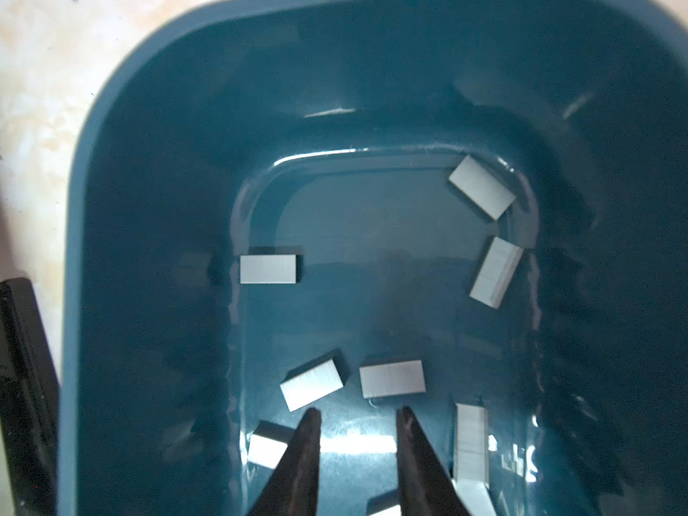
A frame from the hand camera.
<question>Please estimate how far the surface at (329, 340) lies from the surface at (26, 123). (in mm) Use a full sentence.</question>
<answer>The real-world distance between the surface at (329, 340) and the surface at (26, 123) is approximately 207 mm.</answer>
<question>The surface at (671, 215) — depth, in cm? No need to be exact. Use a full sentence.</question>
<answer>The surface at (671, 215) appears at a camera distance of 6 cm.</answer>
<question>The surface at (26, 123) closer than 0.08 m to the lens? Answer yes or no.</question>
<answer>no</answer>
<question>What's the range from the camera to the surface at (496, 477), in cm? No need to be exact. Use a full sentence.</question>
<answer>Along the camera's viewing axis, the surface at (496, 477) is 12 cm out.</answer>
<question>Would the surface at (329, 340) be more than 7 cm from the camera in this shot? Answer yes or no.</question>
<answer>yes</answer>
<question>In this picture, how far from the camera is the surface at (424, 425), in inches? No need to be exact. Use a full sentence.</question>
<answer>In this image, the depth of the surface at (424, 425) is roughly 5 in.</answer>
